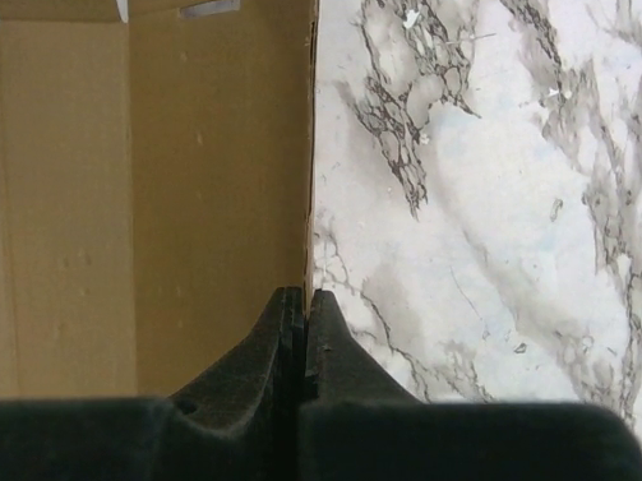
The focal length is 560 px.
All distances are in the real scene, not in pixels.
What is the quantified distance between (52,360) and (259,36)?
0.156 meters

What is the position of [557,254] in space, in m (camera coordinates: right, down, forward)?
(0.129, 0.008, 0.301)

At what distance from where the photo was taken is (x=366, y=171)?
0.260 meters

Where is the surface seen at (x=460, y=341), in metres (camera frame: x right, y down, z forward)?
(0.074, 0.054, 0.295)

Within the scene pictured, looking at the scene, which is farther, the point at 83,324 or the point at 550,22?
the point at 550,22

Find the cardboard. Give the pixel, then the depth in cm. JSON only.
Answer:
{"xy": [40, 174], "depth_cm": 21.8}

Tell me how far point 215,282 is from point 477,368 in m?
0.162

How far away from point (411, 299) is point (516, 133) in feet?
0.326

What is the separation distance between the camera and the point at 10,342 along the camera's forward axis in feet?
0.742

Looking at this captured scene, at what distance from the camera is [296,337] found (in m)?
0.107

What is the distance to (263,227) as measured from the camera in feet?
0.639

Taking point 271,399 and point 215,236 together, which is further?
point 215,236

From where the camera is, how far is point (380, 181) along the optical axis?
0.865 feet

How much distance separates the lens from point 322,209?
259 millimetres

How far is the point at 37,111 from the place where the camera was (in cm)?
21.4

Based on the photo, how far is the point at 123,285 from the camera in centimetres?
23.6

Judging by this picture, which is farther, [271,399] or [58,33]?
[58,33]

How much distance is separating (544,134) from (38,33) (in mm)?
236
